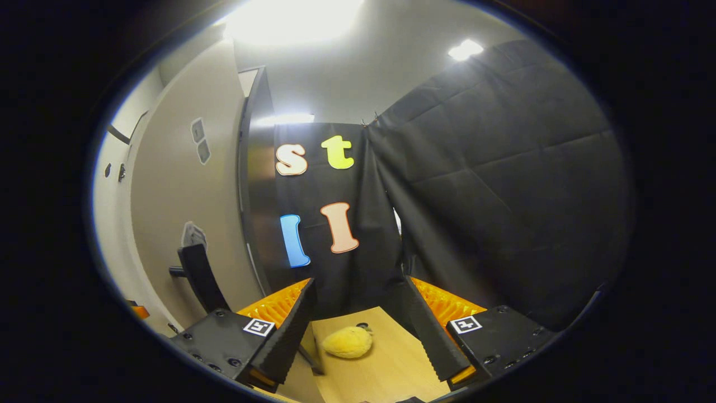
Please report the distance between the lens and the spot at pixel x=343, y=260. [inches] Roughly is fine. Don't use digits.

Thirty-eight inches

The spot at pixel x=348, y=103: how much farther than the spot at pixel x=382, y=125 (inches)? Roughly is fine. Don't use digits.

Eighteen inches

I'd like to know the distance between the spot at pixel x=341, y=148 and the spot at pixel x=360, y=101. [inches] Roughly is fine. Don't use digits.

Thirty-four inches

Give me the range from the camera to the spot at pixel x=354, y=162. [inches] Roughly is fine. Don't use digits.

Forty-six inches

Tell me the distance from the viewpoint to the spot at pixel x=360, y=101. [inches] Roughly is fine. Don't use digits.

Sixty-one inches

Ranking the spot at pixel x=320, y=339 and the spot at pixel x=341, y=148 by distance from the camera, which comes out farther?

The spot at pixel x=341, y=148

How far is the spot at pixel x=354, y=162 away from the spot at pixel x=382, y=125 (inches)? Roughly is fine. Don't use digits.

Thirteen inches

